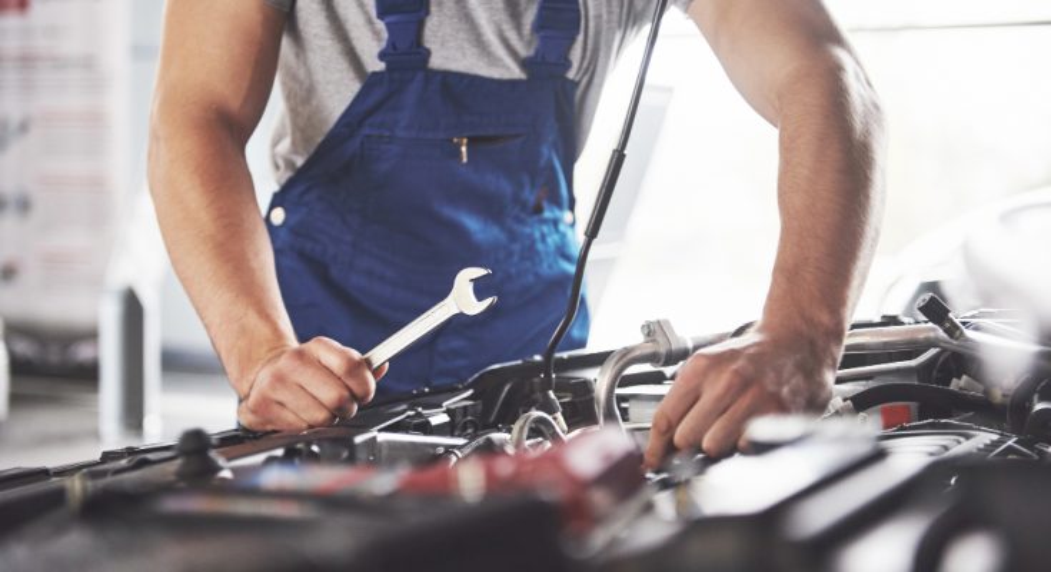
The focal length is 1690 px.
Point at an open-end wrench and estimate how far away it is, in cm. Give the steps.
Pixel: (433, 316)
Endpoints: (368, 363), (491, 272)
Span in pixels = √((491 - 368)² + (363 - 272)²) = 153 px
Physical span ≈ 12.8 cm
Distance = focal length · physical span / span in pixels = 1690 · 12.8 / 153 = 141.4 cm
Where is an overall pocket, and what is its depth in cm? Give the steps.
Pixel: (448, 189)
Endpoints: (352, 199), (536, 179)
Span in pixels = √((536 - 352)² + (199 - 179)²) = 185 px
Physical span ≈ 19.6 cm
Distance = focal length · physical span / span in pixels = 1690 · 19.6 / 185 = 179.0 cm
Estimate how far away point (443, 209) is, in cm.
177.8
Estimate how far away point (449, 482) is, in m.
0.989
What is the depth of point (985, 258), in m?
1.762
